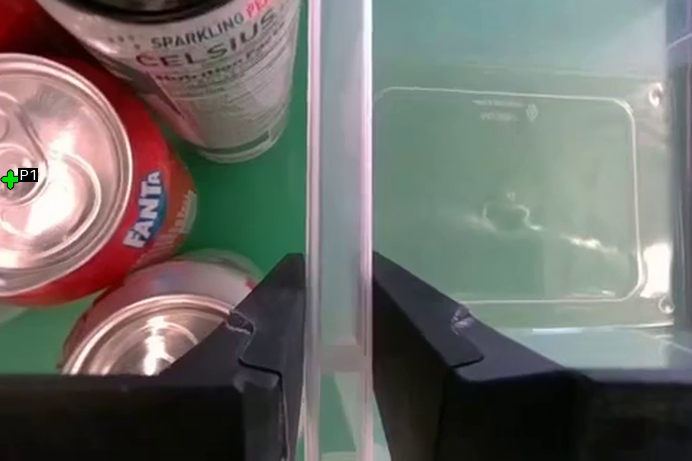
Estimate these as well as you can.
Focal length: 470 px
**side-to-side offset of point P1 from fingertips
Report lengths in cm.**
Around 6.9 cm left.

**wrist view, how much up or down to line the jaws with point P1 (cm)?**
It's 2.6 cm up.

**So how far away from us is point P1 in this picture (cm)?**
9.5 cm from the camera.

